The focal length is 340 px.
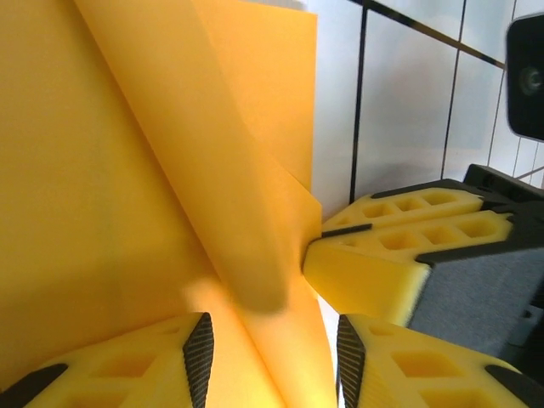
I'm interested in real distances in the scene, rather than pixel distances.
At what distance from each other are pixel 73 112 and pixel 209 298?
0.200 feet

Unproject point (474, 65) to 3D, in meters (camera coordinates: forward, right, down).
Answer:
(0.215, 0.132, -0.091)

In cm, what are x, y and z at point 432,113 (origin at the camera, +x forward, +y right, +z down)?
(18.4, 8.9, -5.1)

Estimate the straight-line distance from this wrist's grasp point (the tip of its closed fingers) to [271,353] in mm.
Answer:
27

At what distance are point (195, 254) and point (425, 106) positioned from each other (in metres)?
0.148

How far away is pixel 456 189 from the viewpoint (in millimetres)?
133

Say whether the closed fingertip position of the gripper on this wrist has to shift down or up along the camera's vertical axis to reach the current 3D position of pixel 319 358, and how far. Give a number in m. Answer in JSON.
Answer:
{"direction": "down", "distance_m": 0.026}

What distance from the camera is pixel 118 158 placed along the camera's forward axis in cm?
7.5

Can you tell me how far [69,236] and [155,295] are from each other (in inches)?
1.06

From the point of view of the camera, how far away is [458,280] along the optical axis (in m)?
0.092

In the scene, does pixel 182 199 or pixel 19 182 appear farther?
pixel 182 199

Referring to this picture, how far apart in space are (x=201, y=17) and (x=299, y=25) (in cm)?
3.6

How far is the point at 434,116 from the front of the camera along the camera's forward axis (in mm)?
187

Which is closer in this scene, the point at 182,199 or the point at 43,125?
the point at 43,125

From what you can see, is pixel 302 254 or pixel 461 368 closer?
pixel 461 368

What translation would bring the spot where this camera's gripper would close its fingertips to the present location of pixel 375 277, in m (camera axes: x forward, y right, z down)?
(0.006, 0.030, -0.013)

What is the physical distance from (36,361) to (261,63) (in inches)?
3.58

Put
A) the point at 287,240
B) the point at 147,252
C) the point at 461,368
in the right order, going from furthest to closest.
1. the point at 287,240
2. the point at 147,252
3. the point at 461,368

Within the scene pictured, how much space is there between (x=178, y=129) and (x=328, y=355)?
0.368ft

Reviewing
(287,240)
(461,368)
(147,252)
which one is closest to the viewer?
(461,368)

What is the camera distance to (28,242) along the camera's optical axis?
0.066m

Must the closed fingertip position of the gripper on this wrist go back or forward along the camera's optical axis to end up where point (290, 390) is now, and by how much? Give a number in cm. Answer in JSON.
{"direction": "forward", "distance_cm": 3.3}

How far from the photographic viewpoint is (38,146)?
0.064 meters

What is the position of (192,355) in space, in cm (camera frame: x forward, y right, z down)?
(7.5, -1.7, 3.4)

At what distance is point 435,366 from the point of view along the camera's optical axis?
6.8 centimetres

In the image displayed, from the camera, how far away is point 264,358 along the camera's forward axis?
0.117 m

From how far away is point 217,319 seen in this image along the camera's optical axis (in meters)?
0.103
